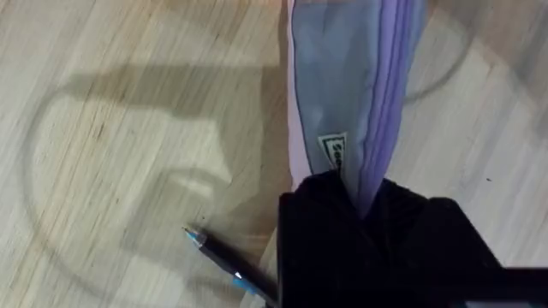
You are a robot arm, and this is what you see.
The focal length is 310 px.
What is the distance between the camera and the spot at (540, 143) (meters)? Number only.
0.297

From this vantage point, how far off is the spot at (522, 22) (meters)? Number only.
0.280

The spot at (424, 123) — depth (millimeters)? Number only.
269

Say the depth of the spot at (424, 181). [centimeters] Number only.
27.5

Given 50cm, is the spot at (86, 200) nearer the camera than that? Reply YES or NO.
YES

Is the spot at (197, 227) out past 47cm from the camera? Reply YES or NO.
NO

